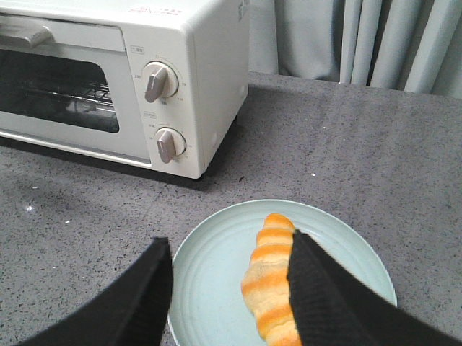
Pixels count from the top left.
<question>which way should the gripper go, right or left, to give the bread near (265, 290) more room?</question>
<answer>left</answer>
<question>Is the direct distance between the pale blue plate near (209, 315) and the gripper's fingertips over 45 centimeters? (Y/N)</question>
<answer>N</answer>
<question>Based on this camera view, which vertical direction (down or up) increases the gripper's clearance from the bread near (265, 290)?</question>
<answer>up</answer>
